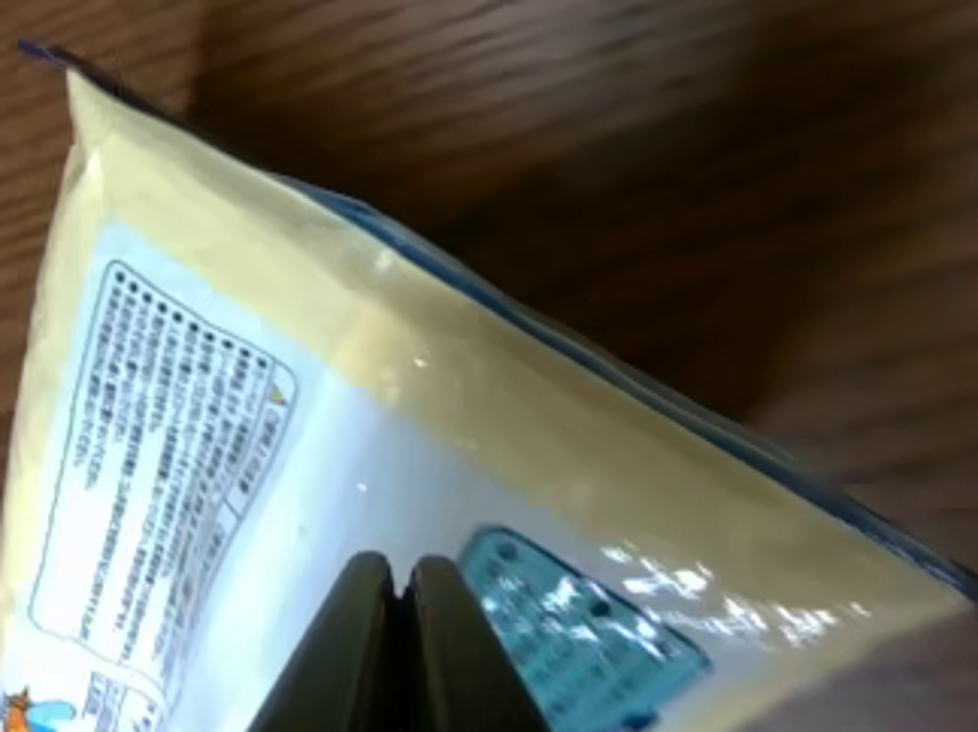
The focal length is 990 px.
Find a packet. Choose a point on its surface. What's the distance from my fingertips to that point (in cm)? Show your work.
Where the fingertips would meet: pixel (394, 610), depth ≈ 9.5 cm
Packet: pixel (301, 403), depth ≈ 14.1 cm
Forward = object depth − fingertip depth = 14.1 − 9.5 = 4.6 cm
Right of the fingertips ≈ -1.3 cm
Down from the fingertips ≈ -1.3 cm
Straight-line distance = √(forward² + right² + down²) = √(4.6² + (-1.3)² + (-1.3)²) = 5.0 cm
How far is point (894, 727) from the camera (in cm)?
17.1
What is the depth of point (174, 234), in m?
0.142
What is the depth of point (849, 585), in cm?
12.8
